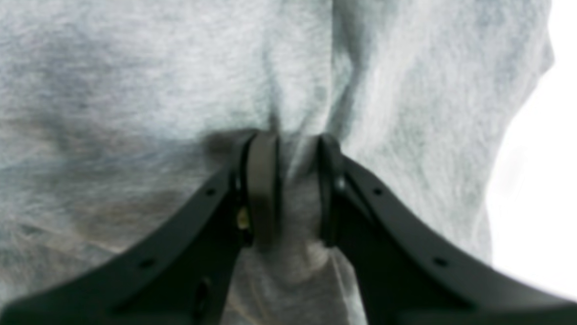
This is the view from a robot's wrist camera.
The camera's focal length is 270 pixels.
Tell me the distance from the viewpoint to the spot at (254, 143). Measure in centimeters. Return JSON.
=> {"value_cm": 9.5}
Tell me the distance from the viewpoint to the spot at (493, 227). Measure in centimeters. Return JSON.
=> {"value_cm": 13.9}
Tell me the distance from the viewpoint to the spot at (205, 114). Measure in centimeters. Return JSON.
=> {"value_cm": 10.7}
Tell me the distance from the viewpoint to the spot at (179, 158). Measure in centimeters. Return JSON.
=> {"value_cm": 10.8}
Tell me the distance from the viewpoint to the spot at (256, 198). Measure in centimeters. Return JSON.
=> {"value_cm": 8.7}
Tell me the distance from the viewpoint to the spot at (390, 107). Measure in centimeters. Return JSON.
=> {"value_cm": 11.1}
